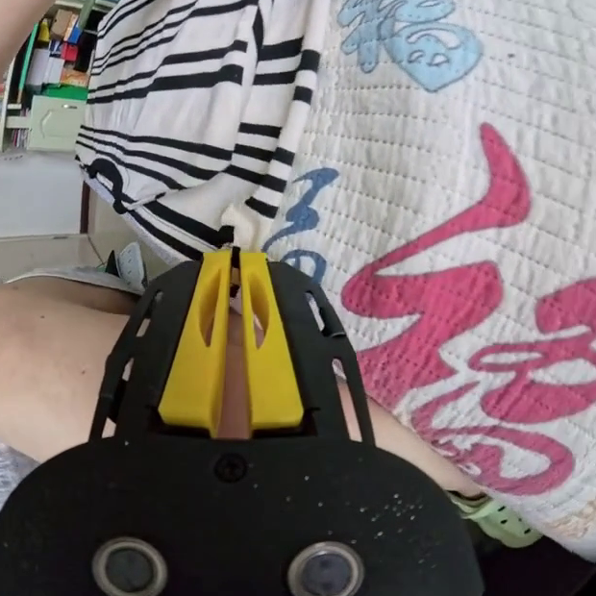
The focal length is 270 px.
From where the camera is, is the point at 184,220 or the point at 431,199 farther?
the point at 184,220

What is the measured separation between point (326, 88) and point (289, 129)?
0.04 metres

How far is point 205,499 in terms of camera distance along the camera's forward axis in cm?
4.3

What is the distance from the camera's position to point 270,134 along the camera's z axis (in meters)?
0.18

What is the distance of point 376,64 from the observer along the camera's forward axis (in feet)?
0.41

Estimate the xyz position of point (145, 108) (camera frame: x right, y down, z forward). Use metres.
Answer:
(-0.179, -0.234, 0.245)

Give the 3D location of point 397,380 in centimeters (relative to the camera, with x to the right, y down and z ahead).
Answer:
(6.4, 5.2, 16.7)

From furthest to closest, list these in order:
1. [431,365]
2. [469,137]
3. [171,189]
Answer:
[171,189] → [431,365] → [469,137]

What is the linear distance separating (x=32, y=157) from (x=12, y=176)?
306mm

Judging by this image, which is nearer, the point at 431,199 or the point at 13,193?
the point at 431,199

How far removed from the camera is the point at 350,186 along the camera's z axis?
0.522 feet

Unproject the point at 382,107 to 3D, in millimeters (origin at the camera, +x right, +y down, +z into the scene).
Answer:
(55, -108, 134)

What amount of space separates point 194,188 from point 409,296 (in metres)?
0.21

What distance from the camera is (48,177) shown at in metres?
1.88

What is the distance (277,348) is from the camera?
7.9 cm

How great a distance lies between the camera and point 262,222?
0.19 m

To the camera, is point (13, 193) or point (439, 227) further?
point (13, 193)

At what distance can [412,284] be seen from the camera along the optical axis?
0.15m

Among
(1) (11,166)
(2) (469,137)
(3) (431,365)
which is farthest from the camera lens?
(1) (11,166)

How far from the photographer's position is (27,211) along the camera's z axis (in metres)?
1.87

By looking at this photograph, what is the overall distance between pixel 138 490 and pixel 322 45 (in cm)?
23.9

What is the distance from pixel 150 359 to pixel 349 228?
13.5cm

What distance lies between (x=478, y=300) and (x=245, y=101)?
0.698ft
